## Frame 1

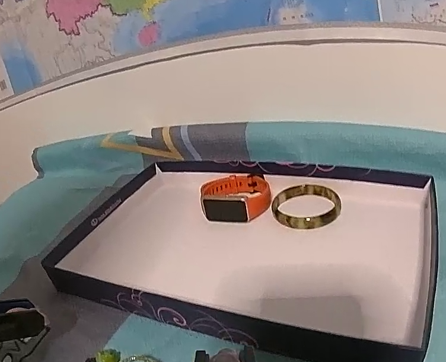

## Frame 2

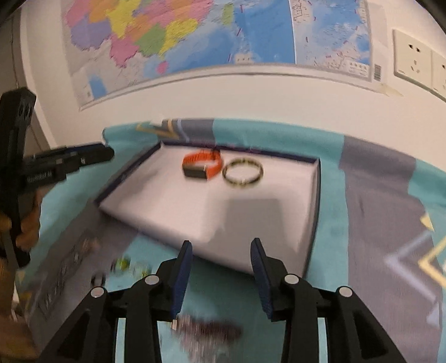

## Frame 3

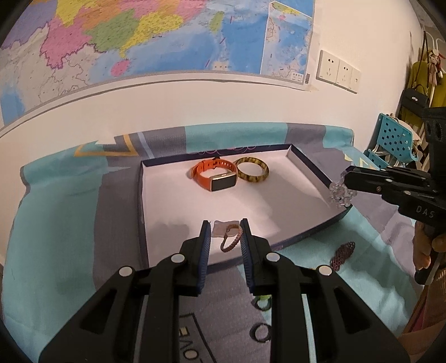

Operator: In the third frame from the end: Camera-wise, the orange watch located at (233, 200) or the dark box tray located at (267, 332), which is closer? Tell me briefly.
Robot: the dark box tray
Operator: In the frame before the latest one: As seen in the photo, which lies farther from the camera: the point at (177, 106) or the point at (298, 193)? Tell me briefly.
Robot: Farther: the point at (177, 106)
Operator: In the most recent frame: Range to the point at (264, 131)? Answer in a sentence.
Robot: It's roughly 0.390 meters from the lens.
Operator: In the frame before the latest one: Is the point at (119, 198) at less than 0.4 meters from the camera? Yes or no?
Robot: Yes.
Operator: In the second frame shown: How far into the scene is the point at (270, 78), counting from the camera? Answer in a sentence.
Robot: I'd estimate 0.285 meters.
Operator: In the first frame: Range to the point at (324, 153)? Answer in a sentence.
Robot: It's about 0.395 meters away.
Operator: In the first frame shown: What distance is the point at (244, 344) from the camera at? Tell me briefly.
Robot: Looks like 0.203 meters.
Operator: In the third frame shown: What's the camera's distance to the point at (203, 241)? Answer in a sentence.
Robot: I'd say 0.097 meters.
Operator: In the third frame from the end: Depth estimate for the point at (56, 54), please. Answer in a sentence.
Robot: That's 0.533 meters.
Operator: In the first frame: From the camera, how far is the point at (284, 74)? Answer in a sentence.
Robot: I'd estimate 0.400 meters.
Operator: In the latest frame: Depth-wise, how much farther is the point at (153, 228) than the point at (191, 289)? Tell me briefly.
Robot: Approximately 0.136 meters.
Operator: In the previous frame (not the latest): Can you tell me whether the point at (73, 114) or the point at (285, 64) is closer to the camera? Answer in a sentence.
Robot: It's the point at (285, 64).
